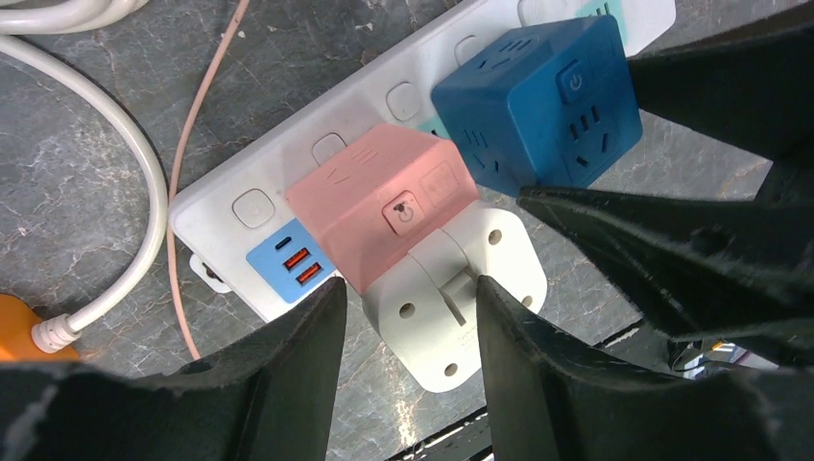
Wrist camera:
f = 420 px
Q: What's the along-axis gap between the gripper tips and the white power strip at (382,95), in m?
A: 0.088
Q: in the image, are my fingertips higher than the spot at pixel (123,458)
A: yes
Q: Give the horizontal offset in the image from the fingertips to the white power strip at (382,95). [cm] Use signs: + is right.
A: -1.2
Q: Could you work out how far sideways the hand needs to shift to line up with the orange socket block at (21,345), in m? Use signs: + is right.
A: -0.154
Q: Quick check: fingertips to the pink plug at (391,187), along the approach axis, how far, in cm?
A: 2.0
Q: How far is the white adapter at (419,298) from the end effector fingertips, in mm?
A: 11
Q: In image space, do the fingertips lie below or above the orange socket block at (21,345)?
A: above
